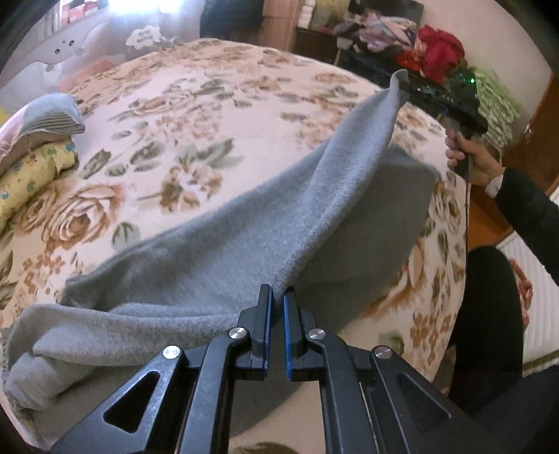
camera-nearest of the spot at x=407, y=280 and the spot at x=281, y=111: spot at x=407, y=280
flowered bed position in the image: x=195, y=115
